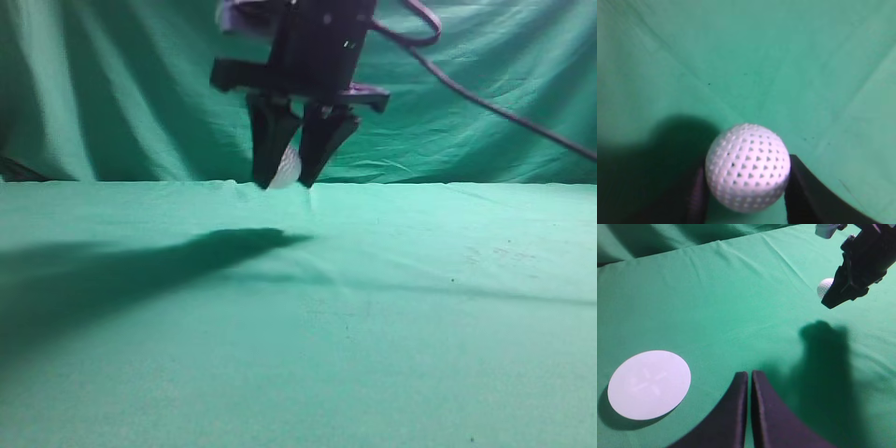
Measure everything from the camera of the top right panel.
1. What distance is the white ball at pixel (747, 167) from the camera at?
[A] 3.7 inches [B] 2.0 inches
[A] 3.7 inches
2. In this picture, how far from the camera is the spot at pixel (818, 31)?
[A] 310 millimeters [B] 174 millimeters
[B] 174 millimeters
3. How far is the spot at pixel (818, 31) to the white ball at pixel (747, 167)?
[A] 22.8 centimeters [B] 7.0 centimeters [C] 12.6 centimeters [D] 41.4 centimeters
[C] 12.6 centimeters
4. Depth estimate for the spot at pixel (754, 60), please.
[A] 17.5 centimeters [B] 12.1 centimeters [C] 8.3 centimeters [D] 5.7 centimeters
[A] 17.5 centimeters
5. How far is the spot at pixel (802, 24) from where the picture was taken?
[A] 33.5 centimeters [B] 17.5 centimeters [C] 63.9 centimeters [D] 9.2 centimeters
[B] 17.5 centimeters
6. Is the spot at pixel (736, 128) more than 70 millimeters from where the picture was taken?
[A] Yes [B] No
[A] Yes
